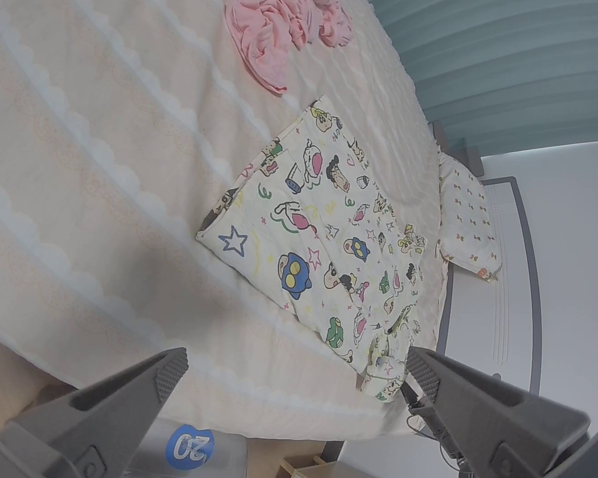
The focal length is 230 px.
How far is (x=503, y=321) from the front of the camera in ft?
2.610

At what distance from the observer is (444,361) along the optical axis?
0.072m

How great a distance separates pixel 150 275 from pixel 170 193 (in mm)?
68

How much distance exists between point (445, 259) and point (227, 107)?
1.095 metres

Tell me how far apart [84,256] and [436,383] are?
21.0 cm

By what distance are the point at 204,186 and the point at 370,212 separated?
0.312 metres

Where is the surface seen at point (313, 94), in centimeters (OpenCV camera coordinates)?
(2.3, -22.6, 33.0)

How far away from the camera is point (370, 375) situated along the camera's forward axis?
366 mm

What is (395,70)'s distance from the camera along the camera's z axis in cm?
78.6

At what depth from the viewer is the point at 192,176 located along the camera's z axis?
0.190 meters

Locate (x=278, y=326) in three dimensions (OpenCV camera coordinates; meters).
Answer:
(-0.023, 0.096, 0.246)

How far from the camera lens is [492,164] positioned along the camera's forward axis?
51.19 inches

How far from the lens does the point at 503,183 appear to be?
3.764ft

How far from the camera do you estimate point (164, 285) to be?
16.6 cm

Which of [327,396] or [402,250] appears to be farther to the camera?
[402,250]

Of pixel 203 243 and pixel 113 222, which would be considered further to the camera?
pixel 203 243

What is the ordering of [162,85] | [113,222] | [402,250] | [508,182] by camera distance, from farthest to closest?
[508,182] > [402,250] > [162,85] > [113,222]

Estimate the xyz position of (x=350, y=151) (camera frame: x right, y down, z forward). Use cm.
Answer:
(8.8, -14.9, 37.8)

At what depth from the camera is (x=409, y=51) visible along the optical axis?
1.059 metres

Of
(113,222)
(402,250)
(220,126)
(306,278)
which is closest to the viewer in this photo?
(113,222)

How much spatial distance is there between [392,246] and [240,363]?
41.1 centimetres

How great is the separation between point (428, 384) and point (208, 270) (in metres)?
0.178

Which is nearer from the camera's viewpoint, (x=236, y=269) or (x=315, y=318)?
(x=236, y=269)
